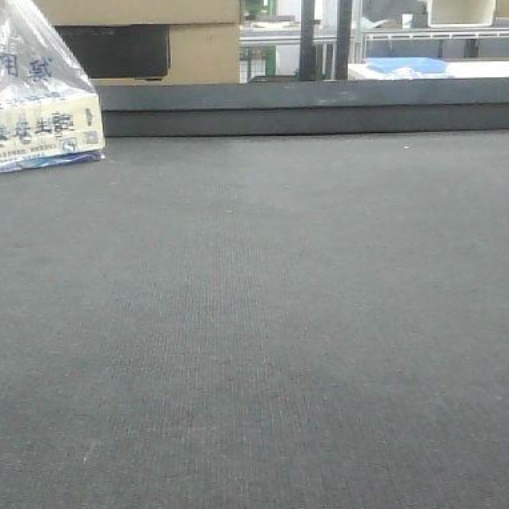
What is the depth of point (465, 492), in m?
0.276
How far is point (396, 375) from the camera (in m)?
0.369
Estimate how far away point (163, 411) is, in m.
0.340
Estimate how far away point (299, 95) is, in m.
1.007
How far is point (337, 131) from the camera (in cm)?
102.6
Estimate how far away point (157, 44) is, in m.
1.024
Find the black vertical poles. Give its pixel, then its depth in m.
(307, 28), 2.049 m
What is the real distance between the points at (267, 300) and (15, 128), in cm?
52.0
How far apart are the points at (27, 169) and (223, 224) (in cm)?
34.4
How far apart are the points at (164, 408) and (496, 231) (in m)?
0.399
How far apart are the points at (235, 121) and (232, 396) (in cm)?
76.4
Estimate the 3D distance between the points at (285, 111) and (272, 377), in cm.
74.3
